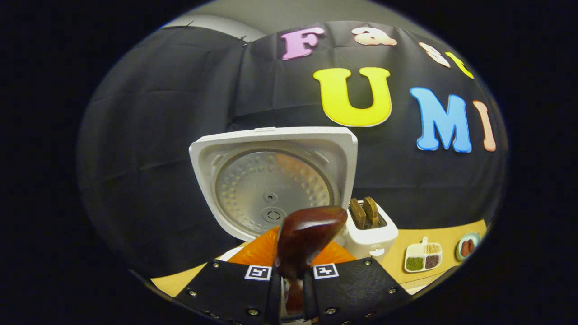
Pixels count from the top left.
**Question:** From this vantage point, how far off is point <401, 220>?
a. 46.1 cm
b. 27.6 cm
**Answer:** a

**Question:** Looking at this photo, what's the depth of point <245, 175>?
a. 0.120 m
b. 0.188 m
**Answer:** b

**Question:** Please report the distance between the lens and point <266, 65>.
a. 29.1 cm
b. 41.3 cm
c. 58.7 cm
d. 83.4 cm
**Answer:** c

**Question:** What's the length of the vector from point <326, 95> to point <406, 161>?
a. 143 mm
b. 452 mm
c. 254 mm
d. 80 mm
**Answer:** b

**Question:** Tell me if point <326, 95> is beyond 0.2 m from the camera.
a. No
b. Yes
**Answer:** b

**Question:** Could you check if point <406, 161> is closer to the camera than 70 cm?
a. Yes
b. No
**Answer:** a

